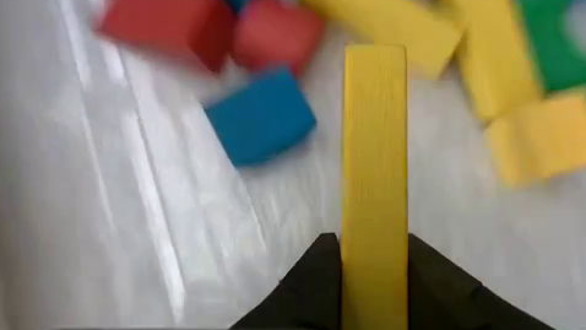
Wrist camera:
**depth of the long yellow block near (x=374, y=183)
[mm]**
Estimated at 85 millimeters.

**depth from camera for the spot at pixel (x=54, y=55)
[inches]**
Approximately 7 inches.

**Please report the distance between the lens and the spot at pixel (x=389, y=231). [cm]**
About 8 centimeters from the camera.

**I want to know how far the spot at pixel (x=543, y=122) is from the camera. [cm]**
It's roughly 15 centimeters from the lens.

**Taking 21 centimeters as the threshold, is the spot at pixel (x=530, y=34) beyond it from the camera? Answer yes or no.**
No

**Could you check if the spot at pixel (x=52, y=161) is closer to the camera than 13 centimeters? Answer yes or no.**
No

